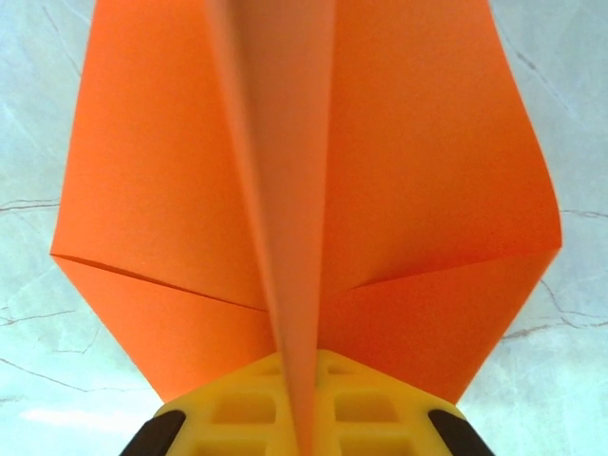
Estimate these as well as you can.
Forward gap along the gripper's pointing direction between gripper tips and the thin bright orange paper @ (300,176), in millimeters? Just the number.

8

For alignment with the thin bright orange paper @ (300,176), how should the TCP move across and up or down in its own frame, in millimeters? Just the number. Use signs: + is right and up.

(-1, 48)

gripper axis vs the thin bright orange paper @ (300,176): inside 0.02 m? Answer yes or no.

No

